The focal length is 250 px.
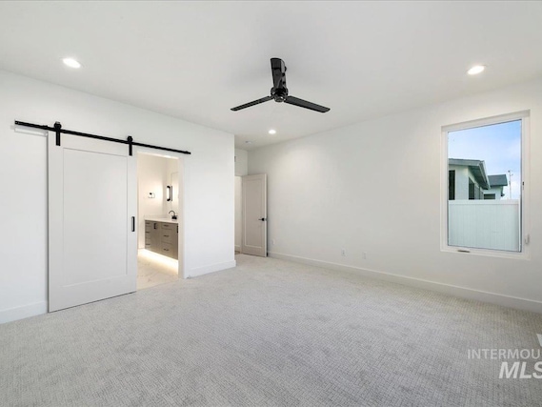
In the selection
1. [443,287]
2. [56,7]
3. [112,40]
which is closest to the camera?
[56,7]

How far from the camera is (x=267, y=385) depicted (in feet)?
6.14

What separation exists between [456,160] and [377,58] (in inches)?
86.3

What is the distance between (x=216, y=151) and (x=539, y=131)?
494cm

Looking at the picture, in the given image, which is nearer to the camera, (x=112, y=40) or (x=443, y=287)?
(x=112, y=40)

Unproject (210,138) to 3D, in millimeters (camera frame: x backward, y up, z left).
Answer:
(-5053, 1297, 1186)

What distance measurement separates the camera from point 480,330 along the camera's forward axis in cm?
258

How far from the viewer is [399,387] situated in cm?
181

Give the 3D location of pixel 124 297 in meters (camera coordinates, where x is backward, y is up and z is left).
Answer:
(-3.71, -1.37, 2.11)

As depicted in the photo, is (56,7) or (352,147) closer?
(56,7)

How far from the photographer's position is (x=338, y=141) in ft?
16.7

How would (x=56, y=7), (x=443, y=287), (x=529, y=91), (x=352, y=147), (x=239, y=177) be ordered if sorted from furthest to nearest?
(x=239, y=177), (x=352, y=147), (x=443, y=287), (x=529, y=91), (x=56, y=7)

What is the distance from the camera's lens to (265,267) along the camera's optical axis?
537cm

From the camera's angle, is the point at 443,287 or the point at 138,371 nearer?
the point at 138,371

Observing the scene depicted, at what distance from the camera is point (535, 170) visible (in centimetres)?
300

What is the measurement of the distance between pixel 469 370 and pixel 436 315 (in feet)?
3.47

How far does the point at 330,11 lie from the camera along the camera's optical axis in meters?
1.99

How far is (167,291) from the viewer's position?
3956 mm

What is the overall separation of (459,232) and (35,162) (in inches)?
229

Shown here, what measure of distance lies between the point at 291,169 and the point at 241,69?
3.30 meters

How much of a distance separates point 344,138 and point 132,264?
437 centimetres

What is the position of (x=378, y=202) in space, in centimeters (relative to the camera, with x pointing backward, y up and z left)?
(-448, 2, -197)

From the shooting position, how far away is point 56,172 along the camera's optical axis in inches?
129
